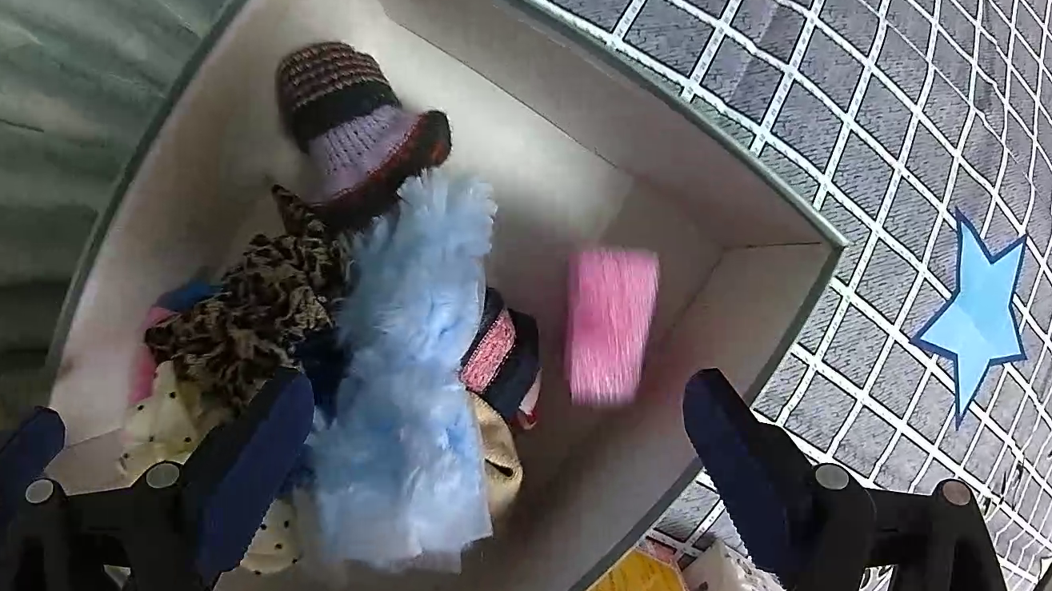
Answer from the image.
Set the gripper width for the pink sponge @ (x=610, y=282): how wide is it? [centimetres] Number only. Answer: 2.6
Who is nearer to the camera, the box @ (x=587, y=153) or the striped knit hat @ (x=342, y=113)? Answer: striped knit hat
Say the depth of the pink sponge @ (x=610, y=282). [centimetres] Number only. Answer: 14.7
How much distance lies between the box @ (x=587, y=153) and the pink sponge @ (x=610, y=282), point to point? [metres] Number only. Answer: 0.086
